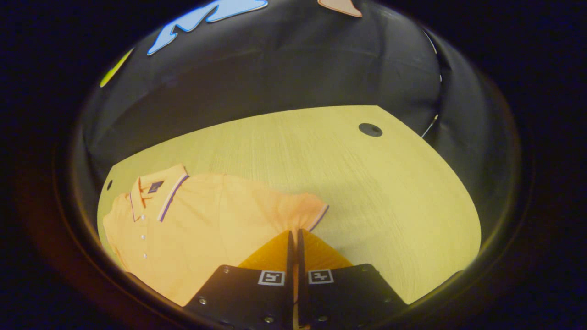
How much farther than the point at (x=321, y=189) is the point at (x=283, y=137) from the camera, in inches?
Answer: 3.2
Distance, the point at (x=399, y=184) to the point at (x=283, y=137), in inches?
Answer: 7.9
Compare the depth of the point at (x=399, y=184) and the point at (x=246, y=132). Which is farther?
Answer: point at (x=246, y=132)
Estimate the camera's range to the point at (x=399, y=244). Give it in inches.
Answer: 4.1
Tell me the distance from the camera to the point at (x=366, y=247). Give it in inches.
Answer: 4.4
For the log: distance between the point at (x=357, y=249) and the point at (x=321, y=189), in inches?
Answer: 3.4
